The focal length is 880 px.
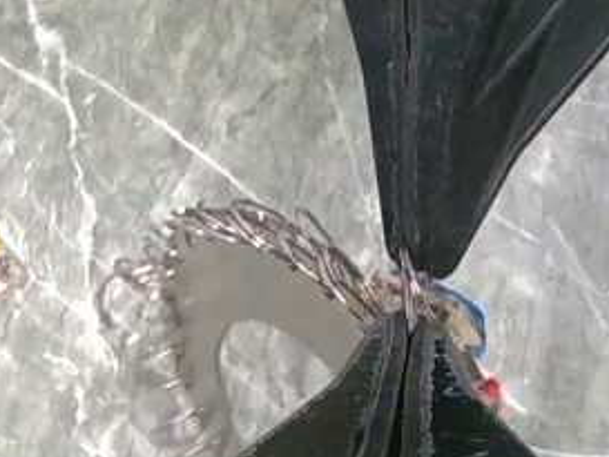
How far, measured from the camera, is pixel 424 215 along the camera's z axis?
0.529 feet

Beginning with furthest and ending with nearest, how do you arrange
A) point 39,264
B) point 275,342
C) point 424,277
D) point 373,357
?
1. point 39,264
2. point 275,342
3. point 424,277
4. point 373,357

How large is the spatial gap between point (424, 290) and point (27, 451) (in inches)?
12.38

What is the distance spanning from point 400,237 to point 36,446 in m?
0.316

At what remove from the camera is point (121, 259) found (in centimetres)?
47.3

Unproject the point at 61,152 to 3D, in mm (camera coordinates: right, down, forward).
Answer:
(-131, -42, 508)

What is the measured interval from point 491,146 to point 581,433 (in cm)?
28.3

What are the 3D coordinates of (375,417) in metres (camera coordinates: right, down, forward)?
(0.008, 0.021, 0.098)

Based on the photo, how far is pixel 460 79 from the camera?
0.142 m

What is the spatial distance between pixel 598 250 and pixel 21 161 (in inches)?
12.50

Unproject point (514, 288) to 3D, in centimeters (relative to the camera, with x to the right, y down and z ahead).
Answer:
(10.9, 3.1, 44.3)

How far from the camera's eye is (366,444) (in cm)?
9.1

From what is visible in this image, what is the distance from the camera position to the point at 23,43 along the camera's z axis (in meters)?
0.546

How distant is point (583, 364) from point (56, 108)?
0.324m

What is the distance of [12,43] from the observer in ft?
1.793

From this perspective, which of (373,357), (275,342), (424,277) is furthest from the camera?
(275,342)

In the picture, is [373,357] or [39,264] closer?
[373,357]

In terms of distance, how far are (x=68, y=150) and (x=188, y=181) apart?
0.233 feet

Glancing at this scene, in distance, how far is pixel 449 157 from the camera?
0.499 ft

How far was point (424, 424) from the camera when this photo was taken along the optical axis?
0.312ft

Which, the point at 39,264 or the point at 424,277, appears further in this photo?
the point at 39,264

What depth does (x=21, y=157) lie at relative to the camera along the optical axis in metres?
0.509
